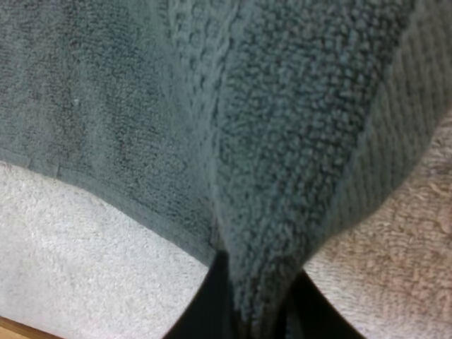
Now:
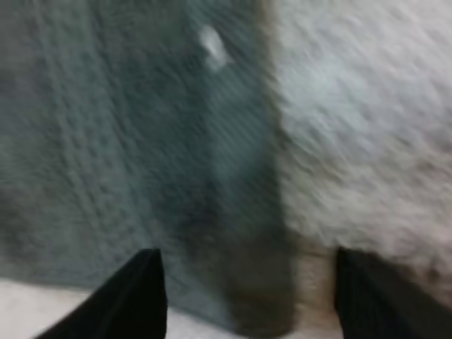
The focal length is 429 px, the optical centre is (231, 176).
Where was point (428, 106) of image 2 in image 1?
out of view
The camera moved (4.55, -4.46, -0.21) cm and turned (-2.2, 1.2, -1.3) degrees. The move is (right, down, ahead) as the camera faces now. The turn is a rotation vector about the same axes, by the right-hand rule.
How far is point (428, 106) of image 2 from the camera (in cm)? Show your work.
Match in image 1: out of view, so can't triangulate
Depth by eye ≈ 9.0 cm
